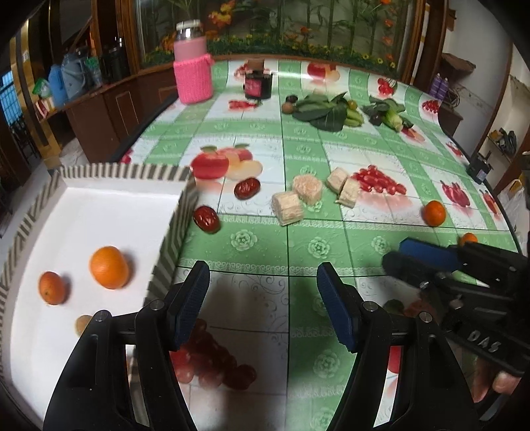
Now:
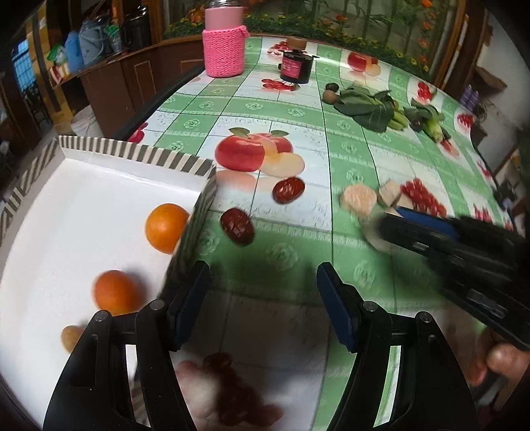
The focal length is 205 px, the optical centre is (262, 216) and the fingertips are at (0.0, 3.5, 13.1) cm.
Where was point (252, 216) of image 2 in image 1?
[219, 212]
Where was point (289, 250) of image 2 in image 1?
[249, 234]
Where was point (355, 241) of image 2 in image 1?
[308, 222]
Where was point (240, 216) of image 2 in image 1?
[207, 211]
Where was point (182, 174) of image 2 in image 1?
[168, 183]
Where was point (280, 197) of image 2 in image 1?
[239, 194]
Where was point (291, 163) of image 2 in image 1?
[251, 168]
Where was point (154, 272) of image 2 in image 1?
[143, 265]
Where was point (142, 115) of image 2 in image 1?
[127, 143]
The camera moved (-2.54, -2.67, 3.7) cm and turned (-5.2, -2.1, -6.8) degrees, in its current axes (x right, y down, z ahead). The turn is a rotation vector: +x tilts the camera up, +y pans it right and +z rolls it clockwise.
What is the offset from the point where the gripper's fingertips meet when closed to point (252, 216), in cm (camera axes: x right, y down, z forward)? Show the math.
Same point in image 1: (219, 212)
Lens distortion: small
Without the rotation = (219, 212) rotated by (5.2, 2.1, 6.8) degrees = (228, 189)
Shift in y = 189 - 216 = -27 px
Pixels from centre = 189 - 216 = -27 px
Depth = (focal length * move down - pixels from centre * move ahead) / shift = (205 * (-2.67) - (-27) * 3.7) / (-27) = (-547.35 - (-99.9)) / (-27) = -447.45 / (-27) = 16.6 cm
Right of the camera = (x - centre x) * depth / focal length = (252 - 262) * 16.6 / 205 = -0.8 cm
Down from the camera = (y - centre y) * depth / focal length = (216 - 216) * 16.6 / 205 = 0.0 cm
From the fingertips = (right, down, depth) - fingertips = (-0.8, 0.0, 16.6) - (0.0, 3.5, 13.1) = (-0.8, -3.5, 3.5) cm
Would the fingertips close on that exact spot? no
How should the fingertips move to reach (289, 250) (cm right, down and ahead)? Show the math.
Same point in image 1: (249, 234)
Lens distortion: small
Without the rotation = (249, 234) rotated by (5.2, 2.1, 6.8) degrees = (256, 214)
Shift in y = 214 - 250 = -36 px
Pixels from centre = 214 - 216 = -2 px
Depth = (focal length * move down - pixels from centre * move ahead) / shift = (205 * (-2.67) - (-2) * 3.7) / (-36) = (-547.35 - (-7.4)) / (-36) = -539.95 / (-36) = 15.0 cm
Right of the camera = (x - centre x) * depth / focal length = (289 - 262) * 15.0 / 205 = 2.0 cm
Down from the camera = (y - centre y) * depth / focal length = (250 - 216) * 15.0 / 205 = 2.5 cm
From the fingertips = (right, down, depth) - fingertips = (2.0, 2.5, 15.0) - (0.0, 3.5, 13.1) = (2.0, -1.0, 1.9) cm
Would the fingertips close on that exact spot? no
